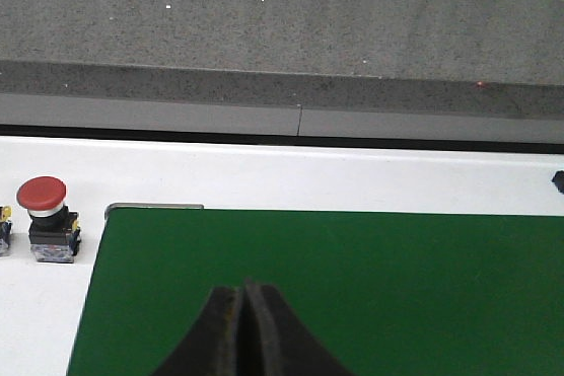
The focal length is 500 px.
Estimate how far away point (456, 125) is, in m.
0.577
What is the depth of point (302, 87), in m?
0.532
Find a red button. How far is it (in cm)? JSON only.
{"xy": [44, 192], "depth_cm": 40.7}
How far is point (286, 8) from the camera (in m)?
0.642
